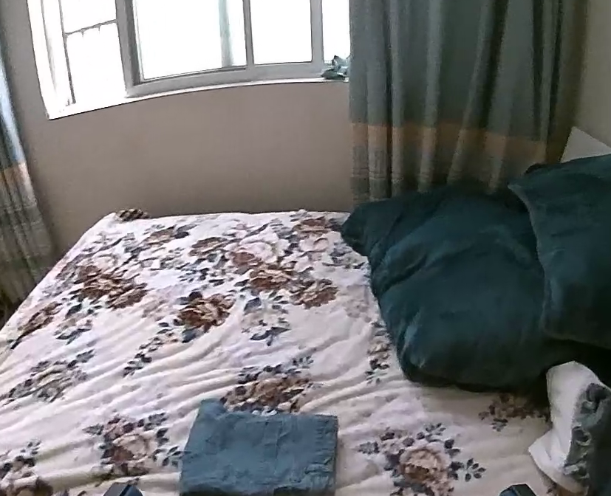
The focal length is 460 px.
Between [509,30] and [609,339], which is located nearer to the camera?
[609,339]

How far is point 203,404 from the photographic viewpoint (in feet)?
2.908

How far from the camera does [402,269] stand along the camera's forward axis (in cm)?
114.0

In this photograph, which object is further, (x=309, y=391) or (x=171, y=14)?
(x=171, y=14)

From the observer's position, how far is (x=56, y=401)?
92.6cm

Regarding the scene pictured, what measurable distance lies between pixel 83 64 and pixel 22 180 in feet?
2.080

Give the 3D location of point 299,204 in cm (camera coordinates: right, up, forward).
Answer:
(-2.5, 18.5, 194.3)

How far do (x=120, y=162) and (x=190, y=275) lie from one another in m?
0.894

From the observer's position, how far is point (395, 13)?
1462mm

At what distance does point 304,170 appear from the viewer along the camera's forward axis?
1870 mm

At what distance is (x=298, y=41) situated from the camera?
5.918 ft

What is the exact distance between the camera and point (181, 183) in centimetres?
196.2

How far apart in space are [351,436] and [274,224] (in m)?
0.959

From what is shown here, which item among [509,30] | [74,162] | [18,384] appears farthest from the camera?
[74,162]

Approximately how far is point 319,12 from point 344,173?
2.288 ft

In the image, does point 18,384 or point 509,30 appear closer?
point 18,384

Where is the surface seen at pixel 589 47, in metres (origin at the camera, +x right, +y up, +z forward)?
(1.034, 0.840, 1.374)

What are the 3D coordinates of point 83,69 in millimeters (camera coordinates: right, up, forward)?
(-1075, 954, 1968)

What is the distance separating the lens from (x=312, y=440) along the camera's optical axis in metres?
0.783

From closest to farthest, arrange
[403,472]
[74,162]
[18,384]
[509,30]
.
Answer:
[403,472], [18,384], [509,30], [74,162]

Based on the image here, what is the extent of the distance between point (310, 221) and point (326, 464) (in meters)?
1.022

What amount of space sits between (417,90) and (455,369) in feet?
3.684

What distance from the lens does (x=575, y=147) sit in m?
1.469
